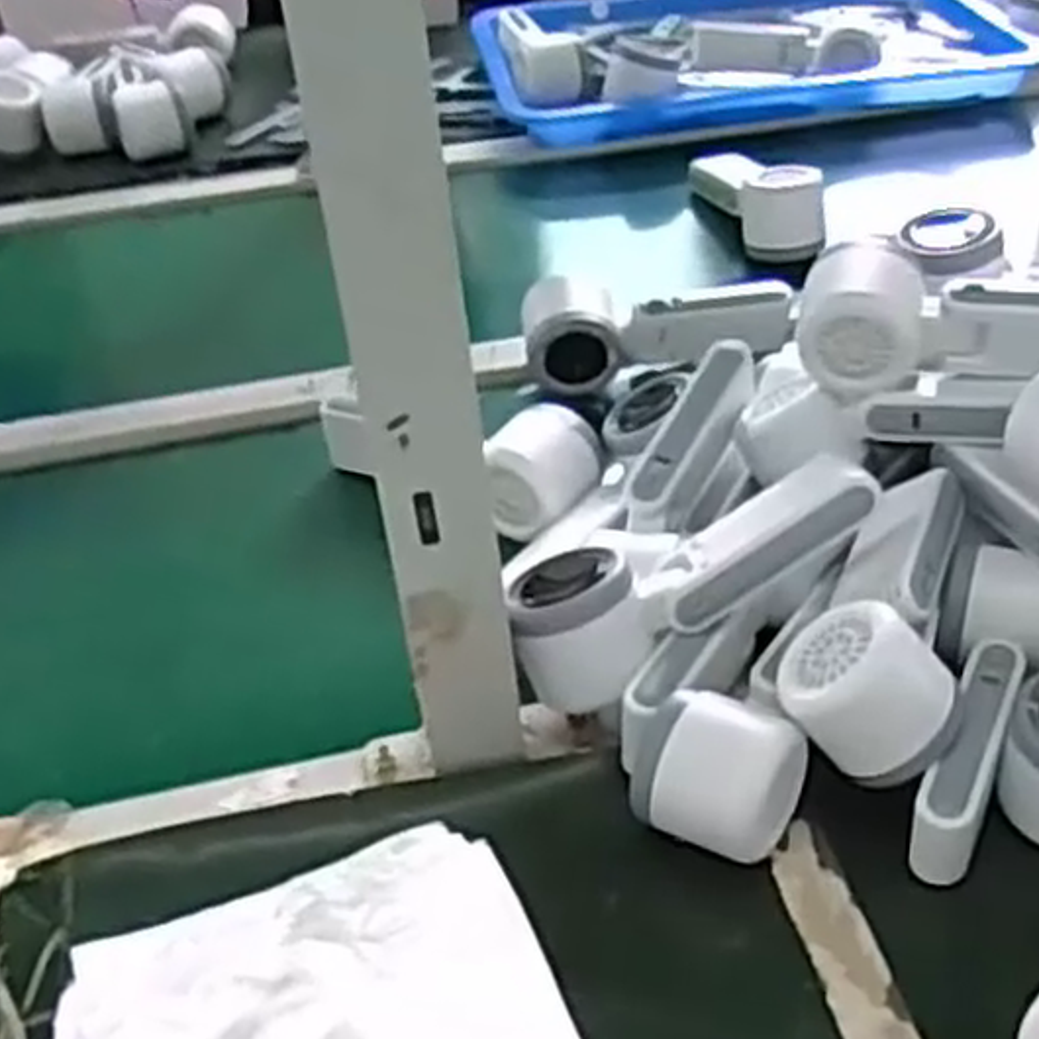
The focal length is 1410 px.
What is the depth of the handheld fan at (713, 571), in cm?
60.4
